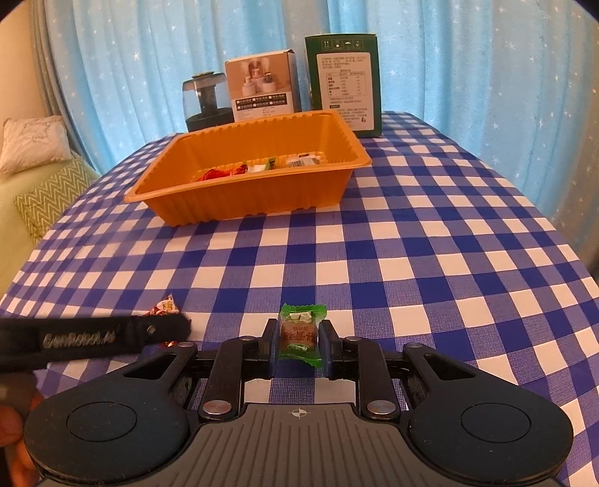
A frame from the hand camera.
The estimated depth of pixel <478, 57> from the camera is 50 centimeters.
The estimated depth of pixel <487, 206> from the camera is 29 centimeters.
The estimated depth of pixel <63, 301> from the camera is 25 centimeters.
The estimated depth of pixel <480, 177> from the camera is 35 centimeters.
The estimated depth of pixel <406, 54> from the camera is 56 centimeters.
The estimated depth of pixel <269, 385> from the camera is 17 centimeters.
